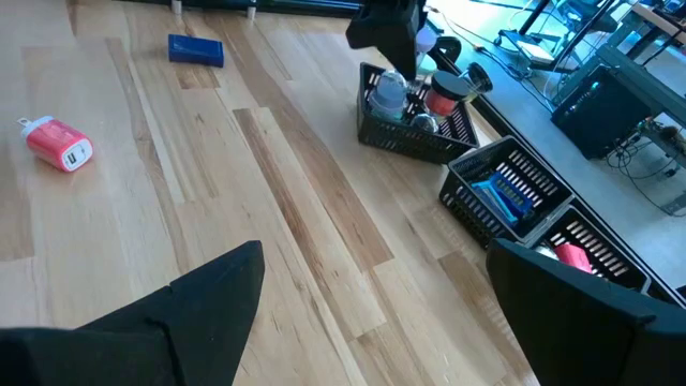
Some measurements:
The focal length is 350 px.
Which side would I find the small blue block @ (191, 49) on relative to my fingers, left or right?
left

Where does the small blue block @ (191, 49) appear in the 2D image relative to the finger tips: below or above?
above

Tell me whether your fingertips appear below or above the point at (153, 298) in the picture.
above

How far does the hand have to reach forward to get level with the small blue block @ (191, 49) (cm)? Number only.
35.0

